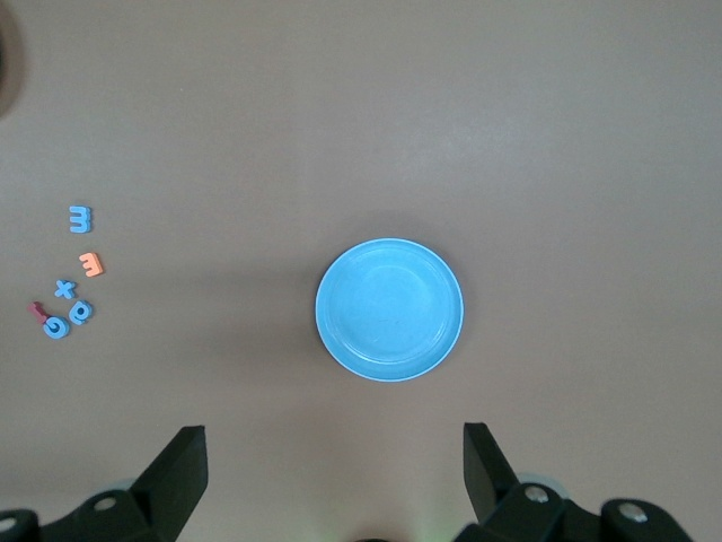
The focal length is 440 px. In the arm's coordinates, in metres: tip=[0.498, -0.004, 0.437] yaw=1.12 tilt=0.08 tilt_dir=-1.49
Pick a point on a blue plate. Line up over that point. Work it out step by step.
Blue plate: at (389, 304)
Where the gripper would land: (374, 266)
Gap right in the picture ≈ 0.021 m
Gap up in the picture ≈ -0.052 m
Picture right, in the arm's axes = (cos(yaw), sin(yaw)) = (cos(1.12), sin(1.12)) = (0.436, 0.900)
Picture up, in the arm's axes = (-sin(yaw), cos(yaw)) = (-0.900, 0.436)
Move = gap right * picture right + gap up * picture up = 0.021 * (0.436, 0.900) + (-0.052) * (-0.900, 0.436) = (0.056, -0.004) m
Target = tip + move = (0.498, -0.004) + (0.056, -0.004) = (0.554, -0.008) m
Length of the move = sqrt(0.056^2 + (-0.004)^2) = 0.056 m
Lined up to begin with (within 0.02 m)? 0.056 >= 0.02, so no
